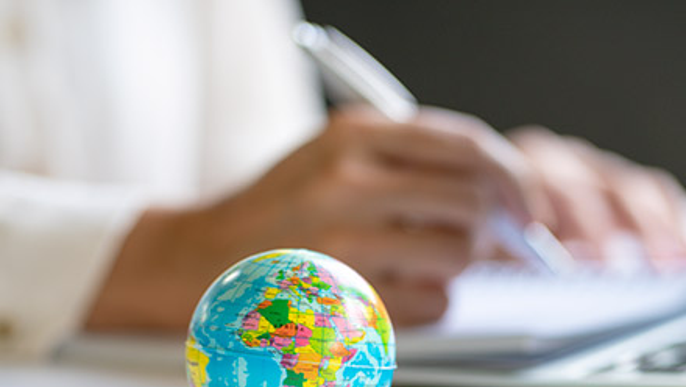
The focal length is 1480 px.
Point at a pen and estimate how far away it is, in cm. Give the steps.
Location: (403, 106)
Opposite edges: (300, 22), (568, 272)
Apparent span = sqrt((568 - 300)^2 + (272 - 22)^2) = 367 px
Physical span ≈ 14.8 cm
Depth = focal length * physical span / apparent span = 1480 * 14.8 / 367 = 59.7 cm
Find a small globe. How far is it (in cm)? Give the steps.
Location: (290, 353)
Opposite edges: (187, 375), (393, 331)
Apparent span = sqrt((393 - 187)^2 + (375 - 331)^2) = 211 px
Physical span ≈ 5.6 cm
Depth = focal length * physical span / apparent span = 1480 * 5.6 / 211 = 39.3 cm
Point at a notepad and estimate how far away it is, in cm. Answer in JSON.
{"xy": [551, 314], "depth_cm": 56.4}
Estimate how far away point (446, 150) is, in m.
0.55
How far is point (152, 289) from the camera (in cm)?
58.2
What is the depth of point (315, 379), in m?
0.39
